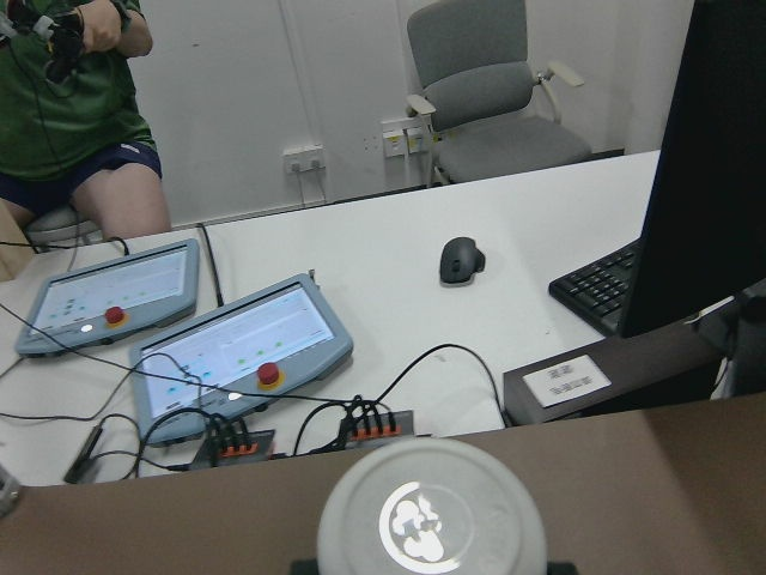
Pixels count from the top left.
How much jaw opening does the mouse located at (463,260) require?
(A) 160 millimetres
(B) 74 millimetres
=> B
